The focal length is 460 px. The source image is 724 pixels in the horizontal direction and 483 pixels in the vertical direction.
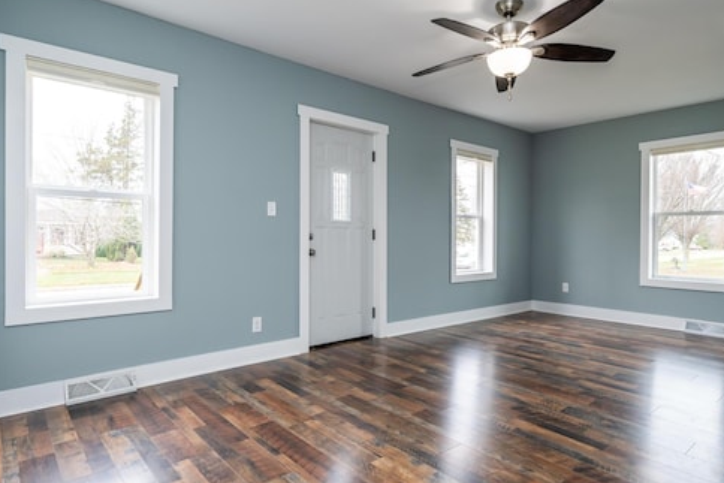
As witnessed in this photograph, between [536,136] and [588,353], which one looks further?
[536,136]

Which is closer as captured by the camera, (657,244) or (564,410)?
(564,410)

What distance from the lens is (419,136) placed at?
5114mm

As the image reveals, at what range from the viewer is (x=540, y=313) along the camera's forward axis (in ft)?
20.8

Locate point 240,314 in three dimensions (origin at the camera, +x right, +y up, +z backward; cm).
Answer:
(-97, -58, -373)

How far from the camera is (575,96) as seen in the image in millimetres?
4813

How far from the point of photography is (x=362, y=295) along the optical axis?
4.78m

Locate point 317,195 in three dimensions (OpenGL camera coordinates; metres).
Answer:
(-0.41, 0.44, -4.38)

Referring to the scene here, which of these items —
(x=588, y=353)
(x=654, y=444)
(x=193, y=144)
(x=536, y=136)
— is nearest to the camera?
(x=654, y=444)

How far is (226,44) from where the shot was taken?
362 centimetres

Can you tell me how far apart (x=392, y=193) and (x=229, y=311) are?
210cm

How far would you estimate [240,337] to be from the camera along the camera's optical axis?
12.3 ft

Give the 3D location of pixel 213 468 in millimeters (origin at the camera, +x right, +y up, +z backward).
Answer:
(-672, -1030, -2147)

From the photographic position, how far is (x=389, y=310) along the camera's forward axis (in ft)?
15.9

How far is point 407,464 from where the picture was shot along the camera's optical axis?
2.16 m

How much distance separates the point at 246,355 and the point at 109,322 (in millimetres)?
1048

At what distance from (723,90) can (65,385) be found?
244 inches

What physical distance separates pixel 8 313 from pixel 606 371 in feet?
13.4

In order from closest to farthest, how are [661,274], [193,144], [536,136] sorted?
[193,144] < [661,274] < [536,136]

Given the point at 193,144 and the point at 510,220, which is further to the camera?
the point at 510,220

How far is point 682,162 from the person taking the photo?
520cm

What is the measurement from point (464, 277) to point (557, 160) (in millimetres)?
2256

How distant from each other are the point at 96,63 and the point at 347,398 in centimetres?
271
